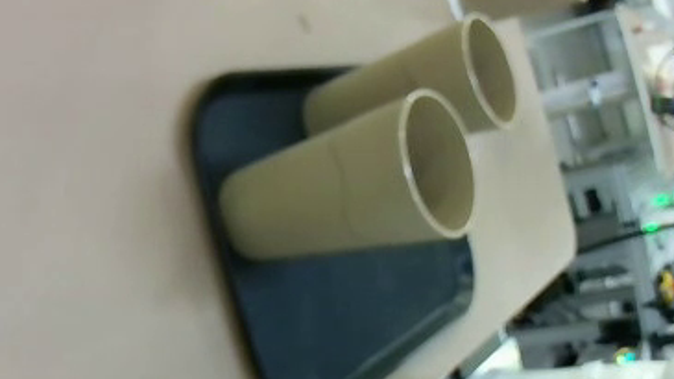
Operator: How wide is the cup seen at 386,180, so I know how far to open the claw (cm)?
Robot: 7.1 cm
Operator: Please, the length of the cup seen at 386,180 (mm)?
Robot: 165 mm
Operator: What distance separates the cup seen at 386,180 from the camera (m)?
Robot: 0.353 m
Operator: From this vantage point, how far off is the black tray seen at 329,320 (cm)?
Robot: 52.0 cm
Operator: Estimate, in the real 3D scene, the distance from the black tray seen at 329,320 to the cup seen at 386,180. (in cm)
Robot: 19.5 cm
